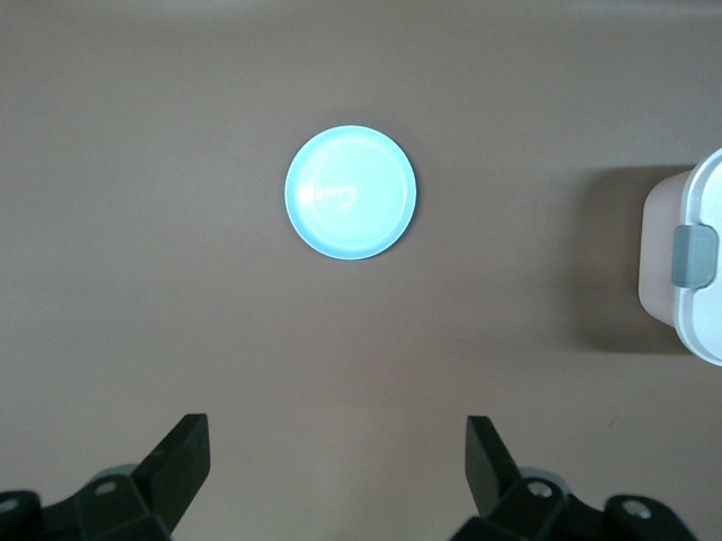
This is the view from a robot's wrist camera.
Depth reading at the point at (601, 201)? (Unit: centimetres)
59.7 cm

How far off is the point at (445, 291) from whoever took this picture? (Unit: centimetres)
63.3 cm

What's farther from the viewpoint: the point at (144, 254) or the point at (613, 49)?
The point at (144, 254)

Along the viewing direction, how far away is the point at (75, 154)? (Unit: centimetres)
66.8 cm

